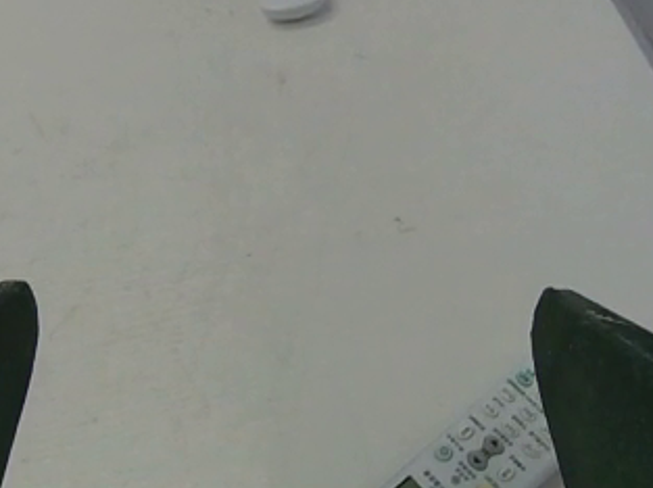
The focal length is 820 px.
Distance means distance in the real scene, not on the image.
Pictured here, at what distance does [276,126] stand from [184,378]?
0.17 metres

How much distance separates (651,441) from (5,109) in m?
0.52

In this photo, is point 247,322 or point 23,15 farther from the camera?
point 23,15

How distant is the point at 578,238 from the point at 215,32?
0.928ft

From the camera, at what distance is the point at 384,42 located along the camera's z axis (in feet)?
1.81

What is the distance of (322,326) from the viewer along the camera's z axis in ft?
1.45

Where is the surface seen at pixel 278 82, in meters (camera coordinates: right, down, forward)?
(-0.032, -0.107, 0.540)

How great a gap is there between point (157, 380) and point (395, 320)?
0.424ft

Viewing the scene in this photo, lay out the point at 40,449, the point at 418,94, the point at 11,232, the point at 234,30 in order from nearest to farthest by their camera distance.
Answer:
the point at 40,449 < the point at 11,232 < the point at 418,94 < the point at 234,30

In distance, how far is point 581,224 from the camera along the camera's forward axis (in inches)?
18.33

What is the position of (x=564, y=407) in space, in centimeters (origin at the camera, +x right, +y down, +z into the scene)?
(3.8, 2.6, 13.4)

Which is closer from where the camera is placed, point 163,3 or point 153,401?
point 153,401

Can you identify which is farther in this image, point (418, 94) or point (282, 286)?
point (418, 94)

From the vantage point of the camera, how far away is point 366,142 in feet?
1.67

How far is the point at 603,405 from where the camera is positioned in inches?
4.62

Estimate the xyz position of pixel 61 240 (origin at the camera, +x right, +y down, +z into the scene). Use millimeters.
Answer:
(-158, -2, 483)

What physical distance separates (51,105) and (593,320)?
486mm

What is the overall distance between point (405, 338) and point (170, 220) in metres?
0.16

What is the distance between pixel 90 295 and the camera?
46.2 centimetres

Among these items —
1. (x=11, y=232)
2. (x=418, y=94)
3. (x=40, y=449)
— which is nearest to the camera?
(x=40, y=449)

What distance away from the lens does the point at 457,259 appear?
1.506 ft

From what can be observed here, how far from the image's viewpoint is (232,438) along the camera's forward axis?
41.3cm

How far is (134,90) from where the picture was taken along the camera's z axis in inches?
21.41
